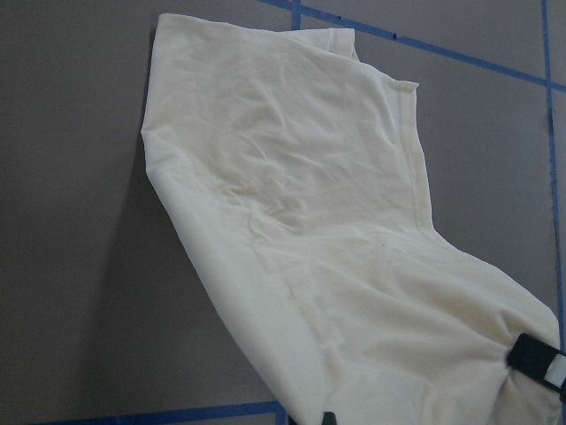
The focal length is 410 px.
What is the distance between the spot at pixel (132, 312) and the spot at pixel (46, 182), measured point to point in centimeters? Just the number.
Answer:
12.4
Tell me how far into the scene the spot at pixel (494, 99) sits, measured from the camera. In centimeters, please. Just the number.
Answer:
53.4
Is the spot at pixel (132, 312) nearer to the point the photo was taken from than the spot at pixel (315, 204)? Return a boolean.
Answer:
true
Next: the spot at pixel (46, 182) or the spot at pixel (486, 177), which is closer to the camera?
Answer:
spot at pixel (46, 182)
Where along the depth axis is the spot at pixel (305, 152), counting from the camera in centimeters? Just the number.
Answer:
41.6
